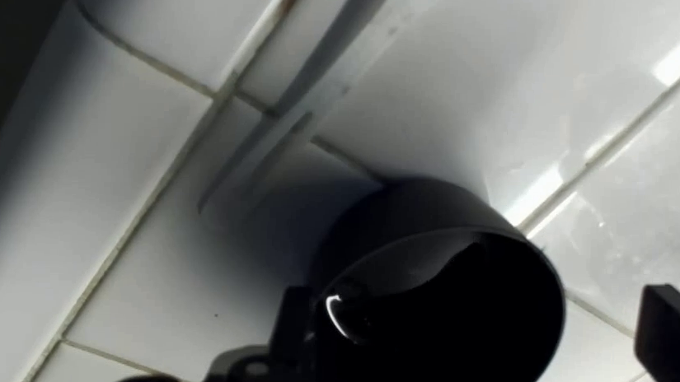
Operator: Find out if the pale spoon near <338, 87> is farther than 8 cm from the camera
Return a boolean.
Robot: true
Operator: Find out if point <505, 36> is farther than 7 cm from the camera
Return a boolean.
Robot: true
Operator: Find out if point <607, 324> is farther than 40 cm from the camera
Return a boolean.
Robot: false
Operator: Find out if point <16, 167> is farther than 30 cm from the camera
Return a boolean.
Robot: false
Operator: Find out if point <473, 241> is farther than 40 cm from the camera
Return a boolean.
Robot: false
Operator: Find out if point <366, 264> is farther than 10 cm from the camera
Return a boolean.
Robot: true
